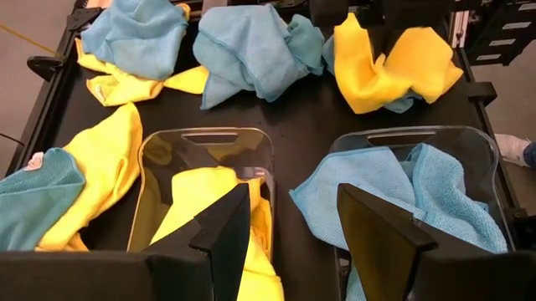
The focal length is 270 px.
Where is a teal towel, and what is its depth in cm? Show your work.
Location: (257, 53)
Endpoints: (197, 59), (321, 45)
Span in pixels = sqrt((321 - 197)**2 + (59 - 45)**2) = 125 px
Real span ~ 20.4 cm
Depth = focal length * real span / span in pixels = 270 * 20.4 / 125 = 44.1 cm
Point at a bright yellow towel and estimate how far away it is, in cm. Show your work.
Location: (417, 68)
Endpoints: (334, 66), (450, 48)
Span in pixels = sqrt((450 - 334)**2 + (66 - 48)**2) = 117 px
Real span ~ 16.6 cm
Depth = focal length * real span / span in pixels = 270 * 16.6 / 117 = 38.3 cm
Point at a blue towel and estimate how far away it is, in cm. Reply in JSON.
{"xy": [39, 191], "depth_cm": 38.7}
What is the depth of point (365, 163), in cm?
28.5
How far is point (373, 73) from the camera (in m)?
0.378
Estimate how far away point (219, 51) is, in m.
0.431
